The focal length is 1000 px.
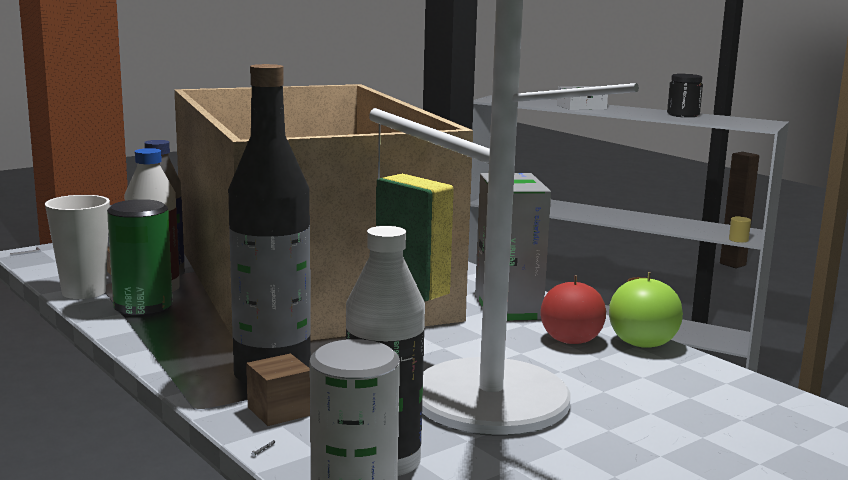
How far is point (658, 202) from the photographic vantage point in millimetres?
5038

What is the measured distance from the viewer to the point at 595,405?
943 mm

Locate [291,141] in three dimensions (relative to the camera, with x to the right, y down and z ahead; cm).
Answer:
(-13.3, -9.9, 100.8)

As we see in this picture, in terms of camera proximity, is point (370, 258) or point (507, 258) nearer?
point (370, 258)

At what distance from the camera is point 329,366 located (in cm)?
71.3

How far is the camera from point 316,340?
1076 millimetres

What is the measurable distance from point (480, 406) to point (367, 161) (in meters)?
0.294

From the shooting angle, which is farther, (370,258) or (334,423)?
(370,258)

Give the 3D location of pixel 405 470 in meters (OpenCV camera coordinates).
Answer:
(-0.015, 0.187, 0.811)

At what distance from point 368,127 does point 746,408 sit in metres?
0.655

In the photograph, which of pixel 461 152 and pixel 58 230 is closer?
pixel 461 152

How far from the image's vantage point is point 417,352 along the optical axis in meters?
0.790

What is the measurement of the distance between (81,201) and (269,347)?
0.398 metres

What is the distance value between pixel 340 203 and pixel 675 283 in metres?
2.959

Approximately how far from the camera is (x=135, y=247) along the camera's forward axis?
1104 millimetres

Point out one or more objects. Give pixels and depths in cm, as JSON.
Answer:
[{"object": "cup", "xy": [80, 243], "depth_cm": 115.7}, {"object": "block", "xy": [278, 389], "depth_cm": 88.2}]

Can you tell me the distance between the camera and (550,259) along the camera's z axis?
4063mm

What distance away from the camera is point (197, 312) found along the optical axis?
114.9cm
